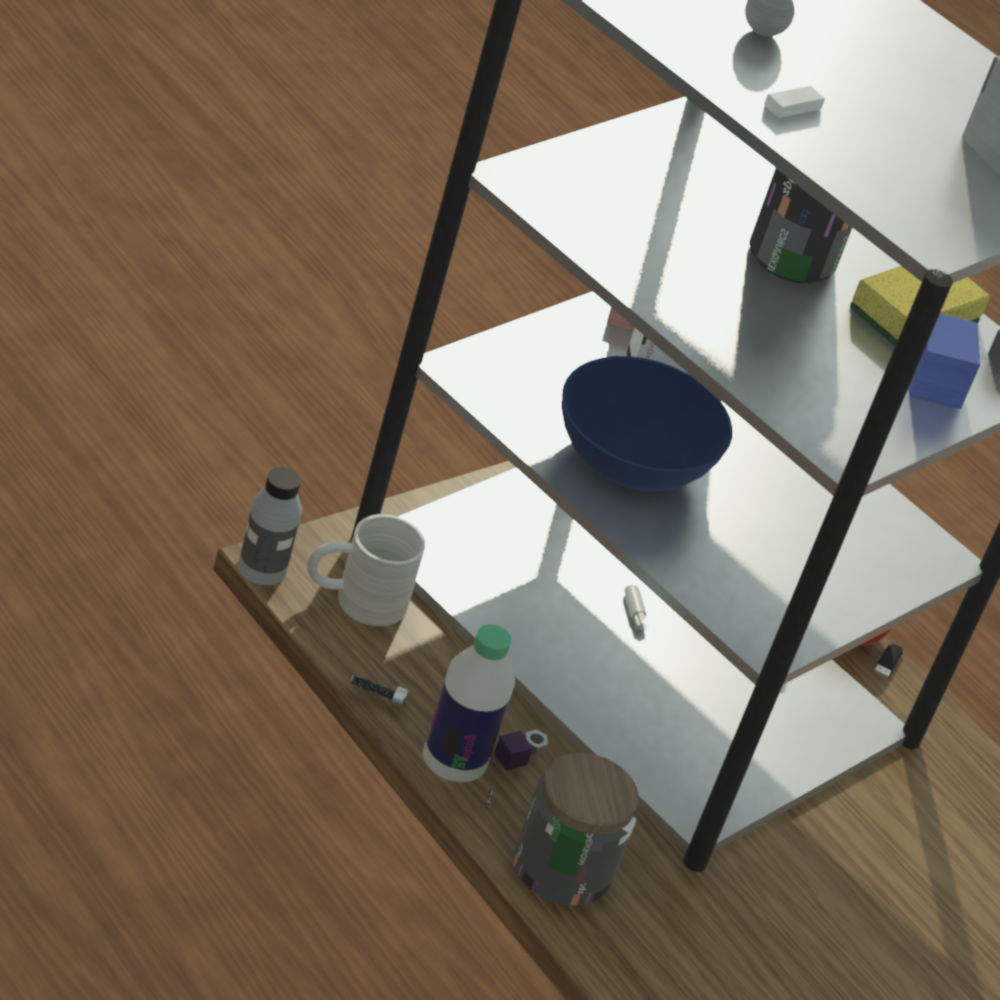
Let me check the distance from the block near (948,363) to the mug near (375,569). A rough figure will do. Answer in a sentence.
Answer:
The direct distance between the block near (948,363) and the mug near (375,569) works out to 57cm.
How far off is the bottle near (471,707) from whoever took this picture? A rough figure will do. Answer in a sentence.
Answer:
In this image, the depth of the bottle near (471,707) is roughly 236cm.
Measure how far the bottle near (471,707) and the bolt near (382,690) are from each other. A rough figure will do. Answer in a sentence.
Answer:
The distance separating the bottle near (471,707) and the bolt near (382,690) is roughly 13cm.
From this vantage point, how far off is the point at (581,805)? A rough figure will do. Tell me briefly.
Answer:
From the lens, the point at (581,805) is about 229cm away.
Of the two, the bolt near (382,690) and the point at (450,885), which one is farther back? Answer in a sentence.
Answer:
Depth comparison of the bolt near (382,690) and the point at (450,885): the farther is the point at (450,885).
